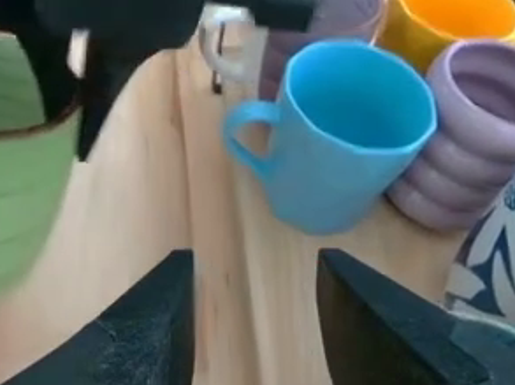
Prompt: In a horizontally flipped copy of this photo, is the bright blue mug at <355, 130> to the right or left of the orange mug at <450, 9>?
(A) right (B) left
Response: A

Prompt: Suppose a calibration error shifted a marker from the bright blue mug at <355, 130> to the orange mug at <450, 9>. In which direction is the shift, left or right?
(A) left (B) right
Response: B

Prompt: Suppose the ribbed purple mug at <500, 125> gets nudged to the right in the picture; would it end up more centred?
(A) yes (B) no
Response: B

